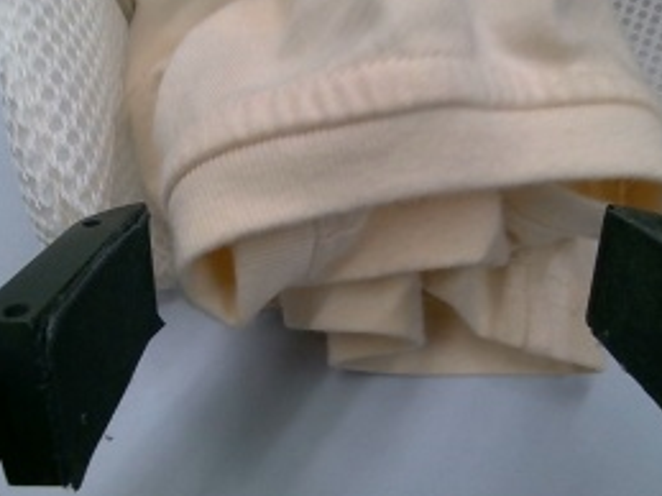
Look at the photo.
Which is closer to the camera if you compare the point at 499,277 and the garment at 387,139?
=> The garment at 387,139
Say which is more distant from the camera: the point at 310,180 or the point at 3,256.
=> The point at 3,256
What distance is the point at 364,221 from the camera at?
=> About 9.3 centimetres
